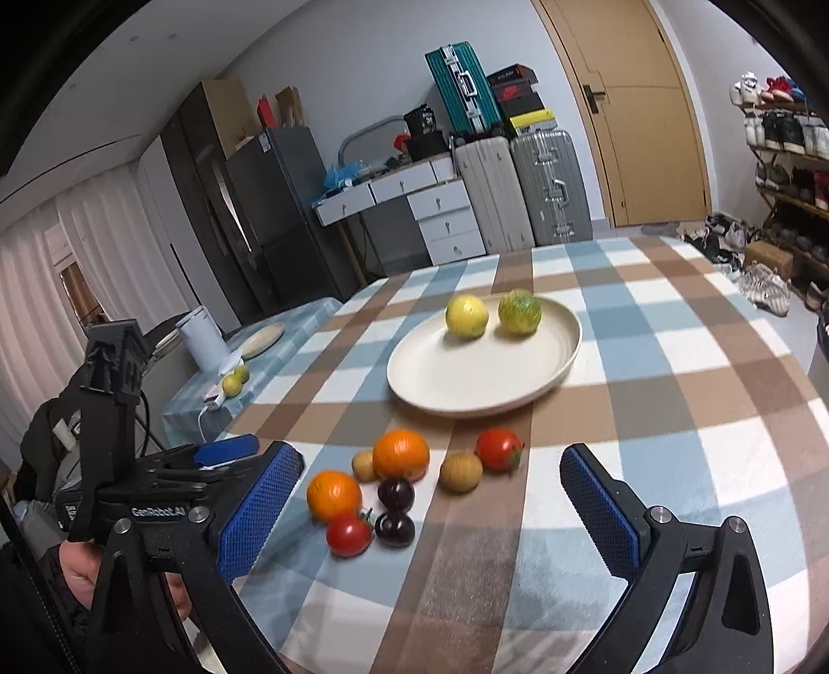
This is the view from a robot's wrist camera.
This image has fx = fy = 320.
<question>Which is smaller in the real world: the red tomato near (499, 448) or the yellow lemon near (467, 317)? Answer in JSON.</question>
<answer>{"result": "red tomato"}</answer>
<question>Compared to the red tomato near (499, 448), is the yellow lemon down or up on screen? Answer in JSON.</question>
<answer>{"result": "up"}</answer>
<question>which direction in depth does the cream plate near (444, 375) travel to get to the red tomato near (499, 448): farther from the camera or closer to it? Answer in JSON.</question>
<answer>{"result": "closer"}</answer>
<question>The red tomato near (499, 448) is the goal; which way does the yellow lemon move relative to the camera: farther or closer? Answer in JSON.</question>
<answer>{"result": "closer"}</answer>
